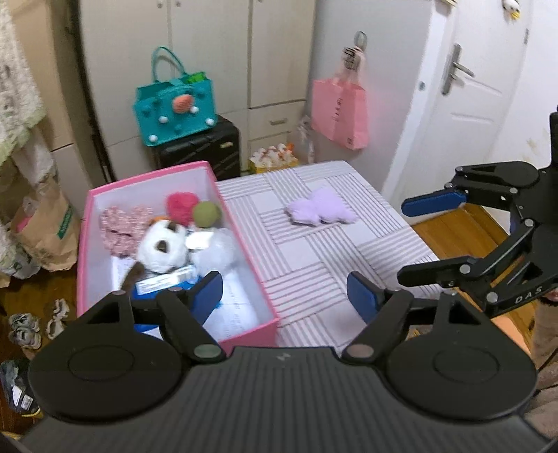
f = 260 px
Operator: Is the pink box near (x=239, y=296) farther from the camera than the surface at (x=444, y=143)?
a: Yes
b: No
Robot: b
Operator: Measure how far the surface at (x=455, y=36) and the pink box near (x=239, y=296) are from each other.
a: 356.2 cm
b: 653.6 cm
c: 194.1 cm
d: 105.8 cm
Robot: d
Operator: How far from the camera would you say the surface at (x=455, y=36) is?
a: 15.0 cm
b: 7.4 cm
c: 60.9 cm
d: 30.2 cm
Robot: c
